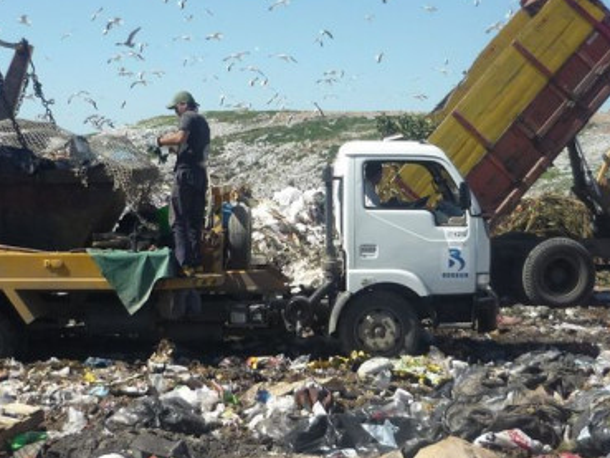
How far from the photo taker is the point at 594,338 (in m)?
9.38

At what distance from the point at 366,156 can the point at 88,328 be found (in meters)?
2.67

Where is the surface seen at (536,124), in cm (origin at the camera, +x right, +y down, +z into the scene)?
(267, -120, 1112)

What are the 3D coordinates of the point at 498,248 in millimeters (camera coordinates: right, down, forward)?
(2284, 233, 11427)

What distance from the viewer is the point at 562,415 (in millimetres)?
5985

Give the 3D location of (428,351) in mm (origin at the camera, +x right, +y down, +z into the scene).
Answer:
(1044, 1028, 8184)

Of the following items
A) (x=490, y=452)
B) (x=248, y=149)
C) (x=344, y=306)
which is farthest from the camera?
(x=248, y=149)

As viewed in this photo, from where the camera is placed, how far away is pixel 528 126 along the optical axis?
1111 cm

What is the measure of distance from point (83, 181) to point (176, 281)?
1234 millimetres

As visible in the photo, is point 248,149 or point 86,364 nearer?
point 86,364

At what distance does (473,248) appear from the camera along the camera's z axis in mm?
7908

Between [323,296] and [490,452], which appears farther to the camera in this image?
[323,296]

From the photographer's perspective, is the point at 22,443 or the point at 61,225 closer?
the point at 22,443

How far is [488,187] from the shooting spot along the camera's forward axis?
1117 centimetres

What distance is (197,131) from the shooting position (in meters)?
7.66

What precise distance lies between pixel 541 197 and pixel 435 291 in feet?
18.9

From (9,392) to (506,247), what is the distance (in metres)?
6.37

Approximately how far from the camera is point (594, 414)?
5661 millimetres

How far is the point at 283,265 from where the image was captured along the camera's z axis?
1244 cm

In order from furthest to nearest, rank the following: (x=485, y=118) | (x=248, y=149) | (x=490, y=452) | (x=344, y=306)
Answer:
(x=248, y=149) → (x=485, y=118) → (x=344, y=306) → (x=490, y=452)

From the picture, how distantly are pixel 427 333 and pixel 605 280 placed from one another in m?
5.31

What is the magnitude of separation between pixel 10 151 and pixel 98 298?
146 cm

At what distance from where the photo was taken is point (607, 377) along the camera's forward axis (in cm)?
732
